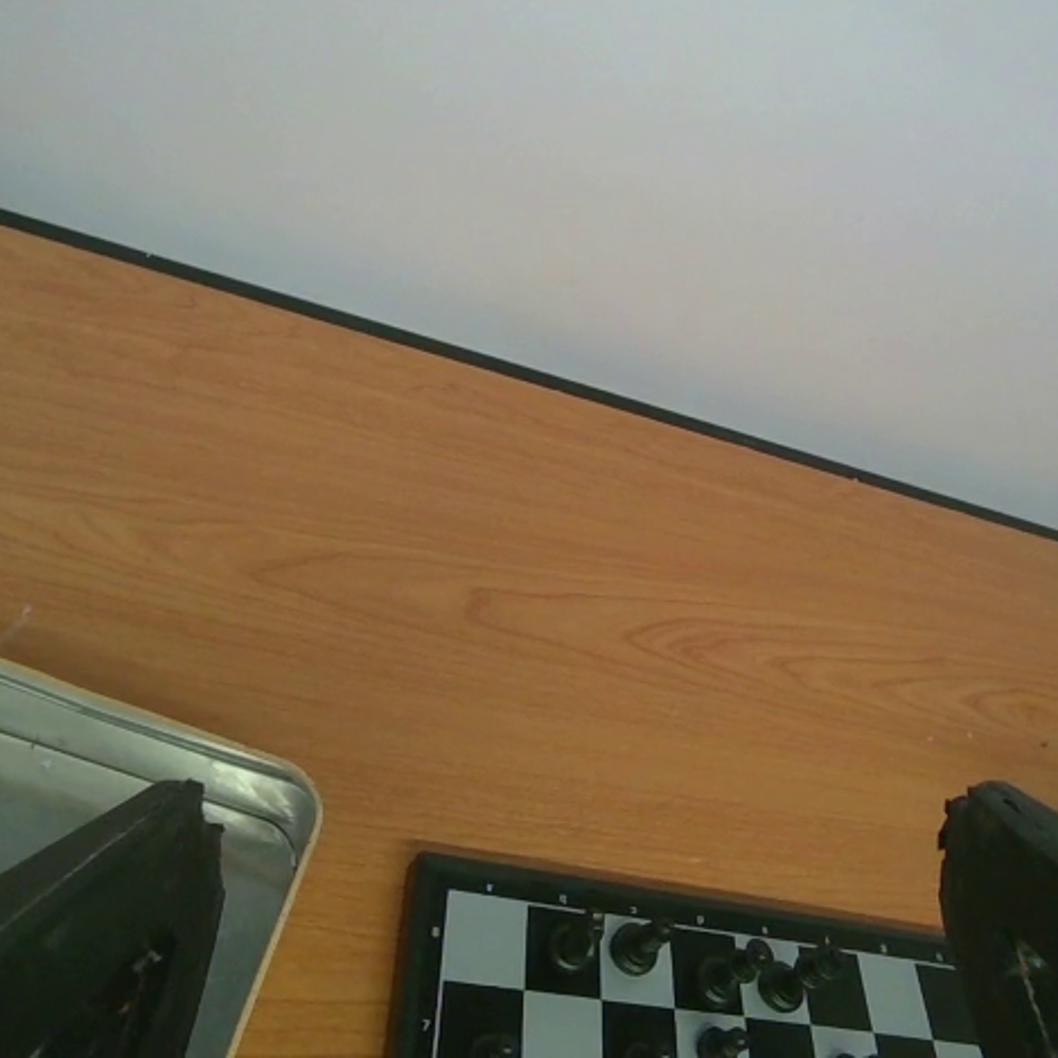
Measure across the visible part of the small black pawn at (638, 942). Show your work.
Actual size ≈ 2.2 cm
Opposite edges: (623, 969), (652, 920)
Size in the image = √((652 - 623)² + (969 - 920)²) = 57 px
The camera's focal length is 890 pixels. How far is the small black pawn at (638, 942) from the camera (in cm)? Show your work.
Depth = focal length × actual size / size in the image = 890 × 2.2 / 57 = 34.4 cm
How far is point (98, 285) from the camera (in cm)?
50.8
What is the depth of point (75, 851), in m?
0.076
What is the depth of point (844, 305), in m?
0.616
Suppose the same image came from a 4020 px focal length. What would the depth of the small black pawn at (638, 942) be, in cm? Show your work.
Depth = focal length × actual size / size in the image = 4020 × 2.2 / 57 = 155.2 cm
